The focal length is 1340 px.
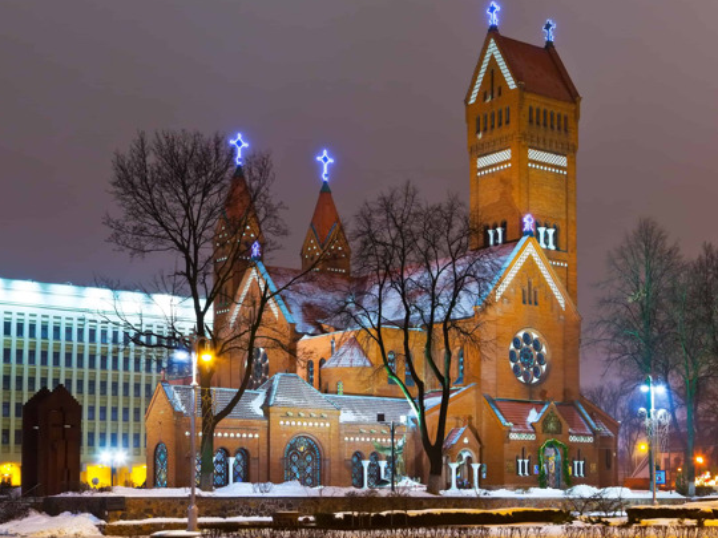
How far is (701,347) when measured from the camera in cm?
7370

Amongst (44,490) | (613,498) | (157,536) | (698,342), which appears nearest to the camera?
(157,536)

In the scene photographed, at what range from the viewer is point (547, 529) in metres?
38.6

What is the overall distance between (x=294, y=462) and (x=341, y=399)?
599 cm

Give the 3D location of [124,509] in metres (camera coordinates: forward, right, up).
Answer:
(48.22, -8.43, -8.65)

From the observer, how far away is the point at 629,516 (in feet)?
135

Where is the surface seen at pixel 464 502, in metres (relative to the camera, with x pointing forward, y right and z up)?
(57.08, 4.51, -9.99)

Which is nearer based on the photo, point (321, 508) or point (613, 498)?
point (321, 508)

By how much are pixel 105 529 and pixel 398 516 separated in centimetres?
1064

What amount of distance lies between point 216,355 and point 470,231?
637 inches

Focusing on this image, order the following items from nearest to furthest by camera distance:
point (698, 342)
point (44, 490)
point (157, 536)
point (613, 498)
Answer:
point (157, 536) < point (44, 490) < point (613, 498) < point (698, 342)

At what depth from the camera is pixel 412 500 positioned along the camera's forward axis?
54.2 meters

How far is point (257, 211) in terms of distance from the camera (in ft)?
191

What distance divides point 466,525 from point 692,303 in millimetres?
36959

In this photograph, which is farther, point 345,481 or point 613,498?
point 345,481

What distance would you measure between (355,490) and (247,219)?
12.7m

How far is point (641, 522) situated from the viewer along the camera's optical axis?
39486 mm

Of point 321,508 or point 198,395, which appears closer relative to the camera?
point 321,508

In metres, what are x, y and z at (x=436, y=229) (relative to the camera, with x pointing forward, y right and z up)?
(65.83, 3.83, 1.96)

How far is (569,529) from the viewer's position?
3609 centimetres

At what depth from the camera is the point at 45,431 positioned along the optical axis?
52724 mm

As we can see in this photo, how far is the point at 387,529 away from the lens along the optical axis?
39262 mm

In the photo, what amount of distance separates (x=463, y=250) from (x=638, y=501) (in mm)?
14907
